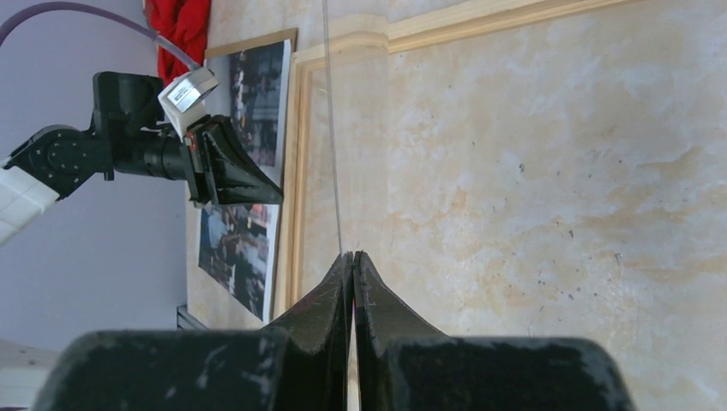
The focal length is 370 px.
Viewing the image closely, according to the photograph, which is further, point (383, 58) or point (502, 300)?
point (383, 58)

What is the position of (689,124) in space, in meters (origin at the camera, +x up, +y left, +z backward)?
(0.046, -0.178, -0.200)

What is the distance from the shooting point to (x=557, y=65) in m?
0.25

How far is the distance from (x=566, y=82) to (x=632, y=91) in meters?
0.04

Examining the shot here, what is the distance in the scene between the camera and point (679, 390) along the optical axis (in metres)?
0.21

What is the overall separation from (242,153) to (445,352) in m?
0.46

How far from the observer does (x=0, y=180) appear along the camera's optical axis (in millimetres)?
361

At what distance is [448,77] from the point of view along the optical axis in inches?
12.22

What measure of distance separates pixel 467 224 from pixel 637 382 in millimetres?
146

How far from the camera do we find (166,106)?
1.315 feet

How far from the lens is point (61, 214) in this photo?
0.70 m

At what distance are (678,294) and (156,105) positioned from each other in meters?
0.52

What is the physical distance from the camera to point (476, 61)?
291 mm

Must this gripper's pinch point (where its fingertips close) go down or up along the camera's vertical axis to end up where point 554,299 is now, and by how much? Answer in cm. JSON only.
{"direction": "down", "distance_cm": 4.3}

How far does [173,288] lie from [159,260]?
7.4 centimetres

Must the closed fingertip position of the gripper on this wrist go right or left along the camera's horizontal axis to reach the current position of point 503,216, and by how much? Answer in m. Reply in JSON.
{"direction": "right", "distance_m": 0.110}

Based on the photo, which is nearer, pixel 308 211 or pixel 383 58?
pixel 383 58

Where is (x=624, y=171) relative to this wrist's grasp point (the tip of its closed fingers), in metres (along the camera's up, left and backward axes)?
(0.043, -0.162, -0.073)

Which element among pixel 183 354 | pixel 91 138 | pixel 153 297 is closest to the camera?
pixel 183 354

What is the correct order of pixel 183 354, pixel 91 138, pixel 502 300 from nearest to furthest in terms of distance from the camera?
pixel 183 354 → pixel 502 300 → pixel 91 138

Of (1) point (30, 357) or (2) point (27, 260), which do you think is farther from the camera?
(2) point (27, 260)

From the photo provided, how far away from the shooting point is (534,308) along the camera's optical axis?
264 mm

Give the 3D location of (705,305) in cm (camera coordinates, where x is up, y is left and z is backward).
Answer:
(-5.3, -18.4, -19.8)

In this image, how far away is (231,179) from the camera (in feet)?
1.48

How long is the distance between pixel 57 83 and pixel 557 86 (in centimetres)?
84.1

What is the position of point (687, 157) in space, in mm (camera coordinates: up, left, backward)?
(28, -178, -201)

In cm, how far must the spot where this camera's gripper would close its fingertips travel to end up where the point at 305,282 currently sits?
34.1
